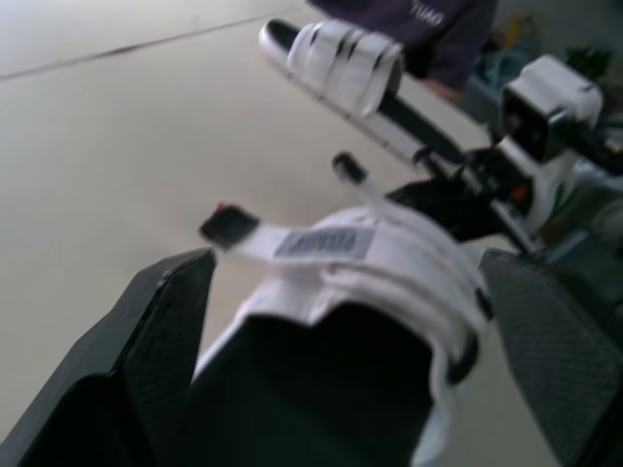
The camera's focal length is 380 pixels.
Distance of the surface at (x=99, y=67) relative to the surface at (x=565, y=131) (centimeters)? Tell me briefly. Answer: Just about 29.7 cm.
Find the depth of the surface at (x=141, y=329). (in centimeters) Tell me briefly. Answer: The depth is 6.2 cm.
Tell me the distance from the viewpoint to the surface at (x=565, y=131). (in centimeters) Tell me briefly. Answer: Roughly 20.3 cm from the viewpoint.
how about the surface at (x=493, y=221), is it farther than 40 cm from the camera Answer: no
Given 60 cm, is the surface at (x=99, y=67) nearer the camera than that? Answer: yes
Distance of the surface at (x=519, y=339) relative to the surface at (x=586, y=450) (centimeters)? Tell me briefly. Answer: Estimated: 2.5 cm.
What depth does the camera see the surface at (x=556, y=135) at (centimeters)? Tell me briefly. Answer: 20.4 cm from the camera.
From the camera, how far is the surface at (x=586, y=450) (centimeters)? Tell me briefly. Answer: Roughly 6.3 cm.
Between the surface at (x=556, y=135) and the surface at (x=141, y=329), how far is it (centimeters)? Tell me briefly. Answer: I get 22.5 cm.
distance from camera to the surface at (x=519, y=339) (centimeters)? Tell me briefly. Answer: Maybe 8.5 cm.
